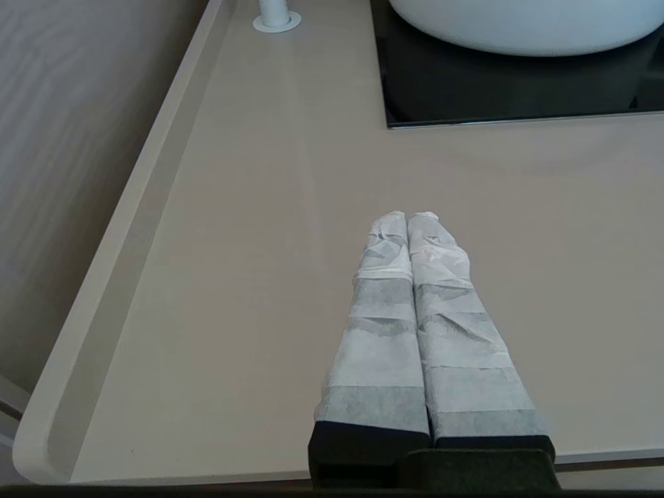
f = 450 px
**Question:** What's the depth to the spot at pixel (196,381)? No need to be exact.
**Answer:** Maybe 26cm.

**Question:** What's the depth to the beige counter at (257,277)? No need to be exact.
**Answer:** Maybe 30cm.

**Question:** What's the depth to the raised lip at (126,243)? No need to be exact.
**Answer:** Maybe 31cm.

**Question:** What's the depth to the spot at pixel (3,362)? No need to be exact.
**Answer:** Maybe 28cm.

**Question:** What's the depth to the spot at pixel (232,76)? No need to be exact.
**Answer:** Maybe 47cm.

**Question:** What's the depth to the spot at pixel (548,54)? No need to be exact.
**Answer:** Maybe 43cm.

